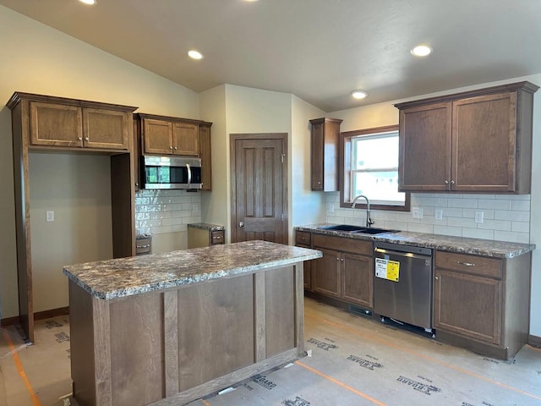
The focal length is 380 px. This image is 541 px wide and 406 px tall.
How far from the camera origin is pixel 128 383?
7.27 feet

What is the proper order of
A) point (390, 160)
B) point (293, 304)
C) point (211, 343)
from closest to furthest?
point (211, 343), point (293, 304), point (390, 160)

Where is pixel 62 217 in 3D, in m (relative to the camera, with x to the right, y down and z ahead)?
(-2.37, 0.17, 4.30)

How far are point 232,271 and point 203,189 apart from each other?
105 inches

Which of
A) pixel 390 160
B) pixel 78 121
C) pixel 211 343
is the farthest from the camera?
pixel 390 160

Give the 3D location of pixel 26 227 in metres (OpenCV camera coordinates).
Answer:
(-2.28, 0.23, 3.53)

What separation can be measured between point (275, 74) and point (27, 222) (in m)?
2.93

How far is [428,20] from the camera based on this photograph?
280 cm

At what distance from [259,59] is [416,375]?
128 inches

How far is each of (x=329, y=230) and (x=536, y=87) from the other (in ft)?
7.97

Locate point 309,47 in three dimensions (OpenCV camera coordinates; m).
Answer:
(0.37, -1.46, 3.54)

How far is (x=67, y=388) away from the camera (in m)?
2.75

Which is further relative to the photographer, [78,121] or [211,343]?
[78,121]

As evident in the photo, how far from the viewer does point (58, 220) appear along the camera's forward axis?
14.0 ft

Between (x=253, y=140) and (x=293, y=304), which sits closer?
(x=293, y=304)

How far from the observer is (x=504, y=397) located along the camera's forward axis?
101 inches

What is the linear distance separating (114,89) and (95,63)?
343 millimetres

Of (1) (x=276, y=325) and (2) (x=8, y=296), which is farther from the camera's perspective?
(2) (x=8, y=296)

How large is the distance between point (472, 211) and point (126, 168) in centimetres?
368

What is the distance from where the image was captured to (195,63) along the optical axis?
427 cm

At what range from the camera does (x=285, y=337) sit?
3.04m

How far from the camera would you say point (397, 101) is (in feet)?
14.5

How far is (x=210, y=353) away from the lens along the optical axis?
101 inches
